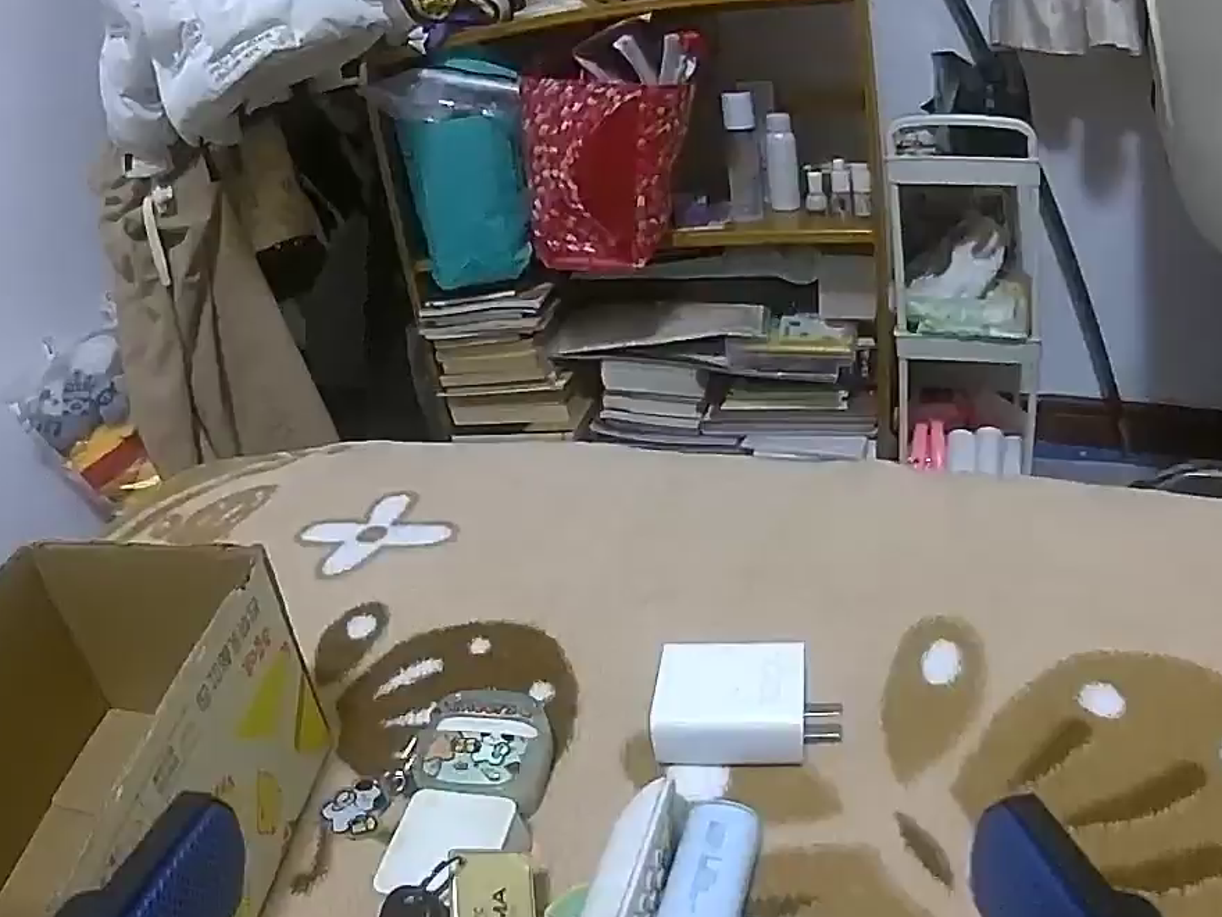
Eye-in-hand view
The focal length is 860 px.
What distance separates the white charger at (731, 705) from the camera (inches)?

Close to 13.3 in.

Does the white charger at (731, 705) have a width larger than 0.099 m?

No

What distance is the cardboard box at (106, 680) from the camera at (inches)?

15.2 in from the camera.

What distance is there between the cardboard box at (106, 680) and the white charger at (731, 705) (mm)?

Best guess: 311 mm.

